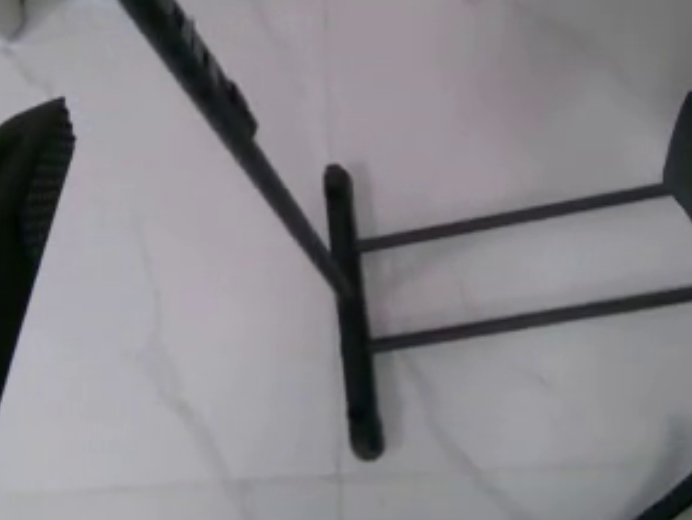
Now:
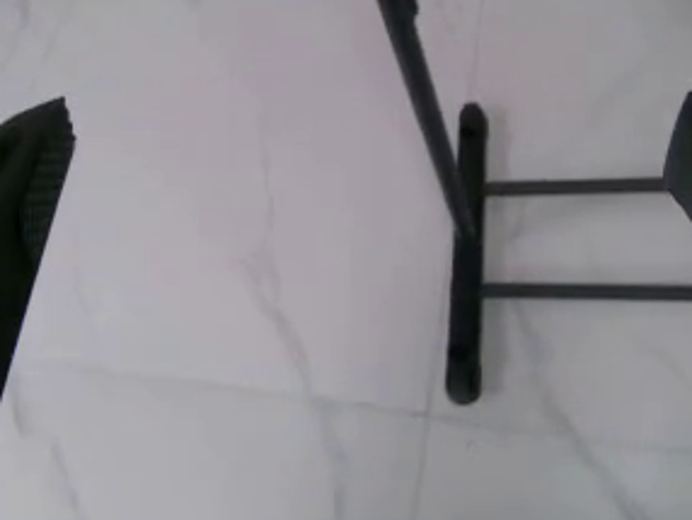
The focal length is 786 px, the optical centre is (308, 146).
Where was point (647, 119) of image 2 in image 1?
[497, 154]
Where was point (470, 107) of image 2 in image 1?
[333, 168]
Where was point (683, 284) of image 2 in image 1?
[551, 308]
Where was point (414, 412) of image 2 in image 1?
[326, 475]
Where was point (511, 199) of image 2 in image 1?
[384, 253]
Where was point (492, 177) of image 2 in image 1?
[362, 235]
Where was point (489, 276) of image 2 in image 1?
[376, 332]
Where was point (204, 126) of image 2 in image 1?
[77, 223]
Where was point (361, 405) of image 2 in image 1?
[275, 480]
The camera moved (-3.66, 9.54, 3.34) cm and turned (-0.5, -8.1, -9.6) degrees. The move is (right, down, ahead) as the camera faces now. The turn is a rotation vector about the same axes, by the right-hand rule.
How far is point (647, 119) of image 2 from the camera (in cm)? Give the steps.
Match in image 1: (497, 154)
Lens distortion: small
Without the rotation = (497, 154) rotated by (0.5, 8.1, 9.6) degrees = (615, 190)
Parallax in y = 190 - 119 = 71 px
Pixels from centre = 190 - 146 = 44 px
Depth = (focal length × move down - pixels from centre × move ahead) / parallax = (786 × 9.54 - 44 × 3.34) / 71 = (7498.44 - 146.96) / 71 = 7351.48 / 71 = 103.5 cm
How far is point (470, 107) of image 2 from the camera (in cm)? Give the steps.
Match in image 1: (333, 168)
Lens distortion: small
Without the rotation = (333, 168) rotated by (0.5, 8.1, 9.6) degrees = (441, 175)
Parallax in y = 175 - 107 = 68 px
Pixels from centre = 175 - 146 = 29 px
Depth = (focal length × move down - pixels from centre × move ahead) / parallax = (786 × 9.54 - 29 × 3.34) / 68 = (7498.44 - 96.86) / 68 = 7401.58 / 68 = 108.8 cm
